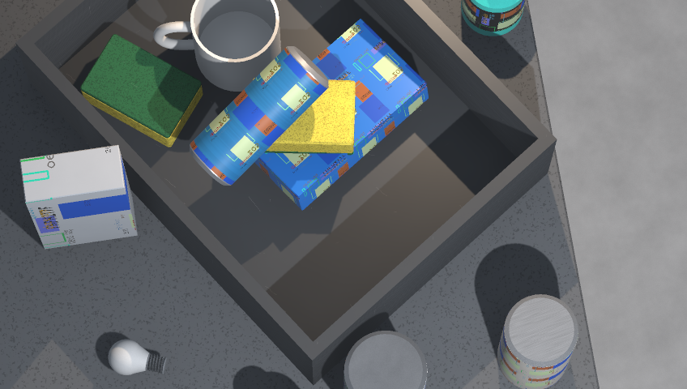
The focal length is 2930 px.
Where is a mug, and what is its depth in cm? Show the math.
Position in the image: (228, 39)
Edges: (161, 45), (280, 45)
Span in pixels = 280 - 161 = 119 px
Real span ≈ 11.6 cm
Depth = focal length × real span / span in pixels = 2930 × 11.6 / 119 = 285.6 cm
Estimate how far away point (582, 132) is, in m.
3.636
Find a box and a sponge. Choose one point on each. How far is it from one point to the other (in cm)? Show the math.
Box: at (78, 196), depth ≈ 258.3 cm
Sponge: at (142, 90), depth ≈ 274.3 cm
Gap across the image ≈ 10.9 cm
Depth gap = 274.3 - 258.3 = 16.0 cm
Distance = √(gap across the image² + depth gap²) = √(10.9² + 16.0²) = 19.4 cm
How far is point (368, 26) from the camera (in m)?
2.758
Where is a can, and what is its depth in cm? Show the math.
Position in the image: (258, 116)
Edges: (204, 170), (312, 62)
Span in pixels = √((312 - 204)² + (170 - 62)²) = 153 px
Real span ≈ 13.7 cm
Depth = focal length × real span / span in pixels = 2930 × 13.7 / 153 = 262.4 cm
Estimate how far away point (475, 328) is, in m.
2.730
